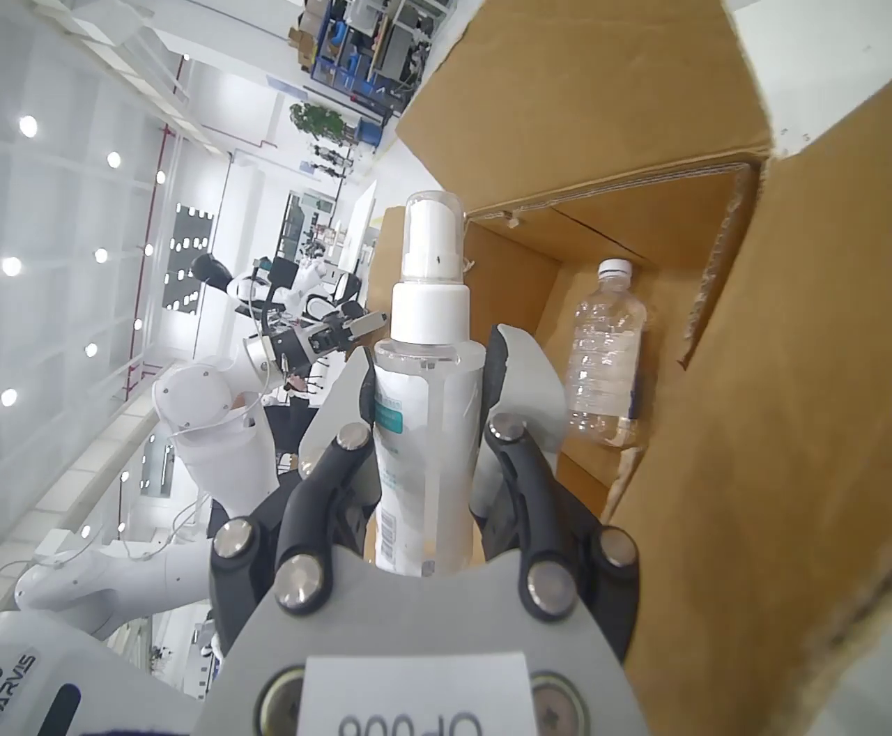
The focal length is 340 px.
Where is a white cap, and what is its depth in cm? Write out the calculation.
Position in the image: (611, 267)
Endpoints: (598, 268), (632, 267)
Apparent size = √((632 − 598)² + (268 − 267)²) = 34 px
True size ≈ 3.1 cm
Distance from the camera = focal length × true size ÷ apparent size = 340 × 3.1 ÷ 34 = 31.0 cm
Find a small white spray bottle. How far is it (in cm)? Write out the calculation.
Position in the image: (428, 369)
Endpoints: (376, 383), (481, 383)
Apparent size = 481 − 376 = 105 px
True size ≈ 3.3 cm
Distance from the camera = focal length × true size ÷ apparent size = 340 × 3.3 ÷ 105 = 10.7 cm
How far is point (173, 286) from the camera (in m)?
6.872
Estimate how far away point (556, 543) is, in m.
0.063
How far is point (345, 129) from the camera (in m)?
5.834
